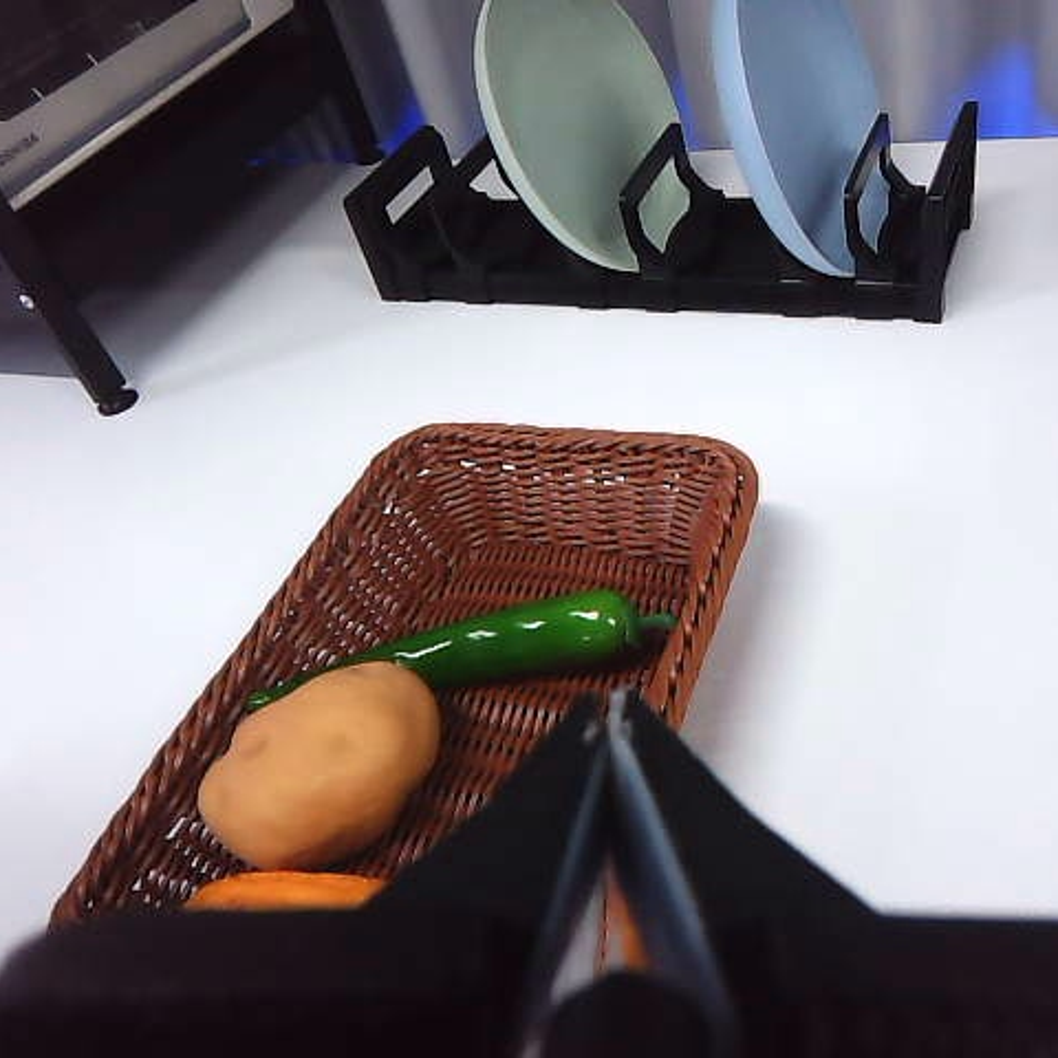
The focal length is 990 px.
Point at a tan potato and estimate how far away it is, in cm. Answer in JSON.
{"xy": [322, 763], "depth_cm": 35.7}
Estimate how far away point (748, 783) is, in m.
0.395
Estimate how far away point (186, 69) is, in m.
0.721
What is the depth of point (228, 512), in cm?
58.8
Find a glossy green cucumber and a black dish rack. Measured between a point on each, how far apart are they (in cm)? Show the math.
Glossy green cucumber: at (479, 644), depth ≈ 41.9 cm
Black dish rack: at (715, 239), depth ≈ 67.5 cm
Gap across the image ≈ 27.6 cm
Depth gap = 67.5 − 41.9 = 25.6 cm
Total distance = √(gap across the image² + depth gap²) = √(27.6² + 25.6²) = 37.6 cm
